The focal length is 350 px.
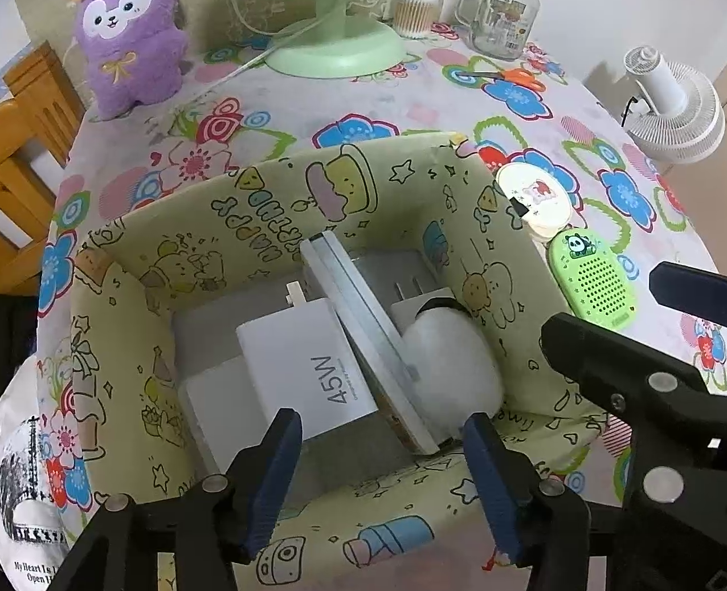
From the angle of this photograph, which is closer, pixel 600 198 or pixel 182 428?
pixel 182 428

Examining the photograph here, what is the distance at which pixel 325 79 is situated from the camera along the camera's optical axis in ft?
1.084

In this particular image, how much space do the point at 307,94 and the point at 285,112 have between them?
37mm

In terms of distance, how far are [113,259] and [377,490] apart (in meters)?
0.163

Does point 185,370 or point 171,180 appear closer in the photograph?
point 185,370

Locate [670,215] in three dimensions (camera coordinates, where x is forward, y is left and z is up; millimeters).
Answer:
(288, -360, 106)

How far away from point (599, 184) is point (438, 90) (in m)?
0.198

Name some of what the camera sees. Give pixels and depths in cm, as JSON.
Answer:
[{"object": "round cream case", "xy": [538, 202], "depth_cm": 25.9}, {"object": "yellow-green cartoon-print fabric box", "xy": [352, 191], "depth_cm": 16.7}, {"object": "green panda speaker", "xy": [593, 282], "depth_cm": 23.1}]

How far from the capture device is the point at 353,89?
12.68 inches

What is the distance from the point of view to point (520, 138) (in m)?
0.305

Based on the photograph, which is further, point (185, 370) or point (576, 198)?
point (576, 198)

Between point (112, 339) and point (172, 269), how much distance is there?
51 mm

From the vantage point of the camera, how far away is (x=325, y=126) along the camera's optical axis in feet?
0.964

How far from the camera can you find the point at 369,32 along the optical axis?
0.351 m

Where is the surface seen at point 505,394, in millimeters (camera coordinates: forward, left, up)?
(162, -72, -49)

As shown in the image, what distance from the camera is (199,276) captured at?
0.590ft

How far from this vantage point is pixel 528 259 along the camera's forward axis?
5.24 inches

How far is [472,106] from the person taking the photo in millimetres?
323
